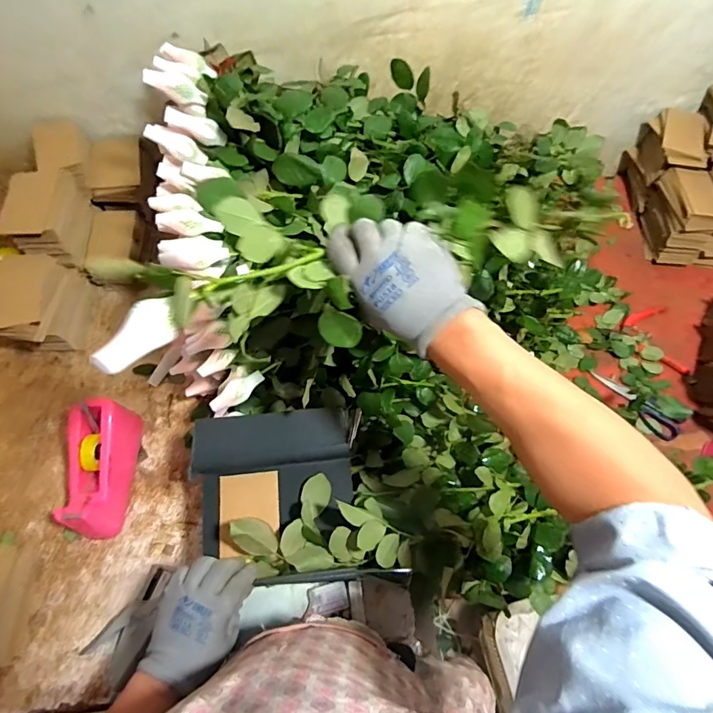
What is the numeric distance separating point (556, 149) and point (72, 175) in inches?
35.20

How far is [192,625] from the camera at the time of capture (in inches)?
18.08

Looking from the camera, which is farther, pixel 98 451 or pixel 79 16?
pixel 79 16

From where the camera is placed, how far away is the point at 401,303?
1.243ft

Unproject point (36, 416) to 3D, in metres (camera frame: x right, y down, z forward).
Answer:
(-0.562, 0.106, 0.789)

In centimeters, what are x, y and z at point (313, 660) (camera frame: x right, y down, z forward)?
(-3.8, 26.8, 39.5)

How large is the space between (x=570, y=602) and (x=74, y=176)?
38.11 inches

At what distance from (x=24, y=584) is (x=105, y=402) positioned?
27.2 centimetres

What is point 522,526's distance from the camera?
0.616m

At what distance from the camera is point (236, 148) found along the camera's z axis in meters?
0.643

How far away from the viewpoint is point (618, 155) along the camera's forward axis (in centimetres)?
112.0

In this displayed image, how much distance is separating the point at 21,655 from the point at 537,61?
1302 mm

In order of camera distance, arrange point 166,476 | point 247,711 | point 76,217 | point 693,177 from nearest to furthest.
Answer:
1. point 247,711
2. point 166,476
3. point 76,217
4. point 693,177

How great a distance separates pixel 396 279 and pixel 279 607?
0.540m

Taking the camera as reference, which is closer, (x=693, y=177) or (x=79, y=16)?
(x=79, y=16)

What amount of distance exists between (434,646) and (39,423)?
29.49 inches

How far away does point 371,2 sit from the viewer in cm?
75.7

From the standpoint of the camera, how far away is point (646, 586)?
0.836 ft

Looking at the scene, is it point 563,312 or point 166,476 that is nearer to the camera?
point 166,476

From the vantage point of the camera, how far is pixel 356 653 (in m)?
0.446

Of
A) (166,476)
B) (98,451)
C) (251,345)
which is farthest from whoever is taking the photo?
(166,476)

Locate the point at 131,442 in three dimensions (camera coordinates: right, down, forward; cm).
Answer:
(-36.6, 13.9, 72.9)

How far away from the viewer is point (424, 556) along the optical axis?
592 millimetres
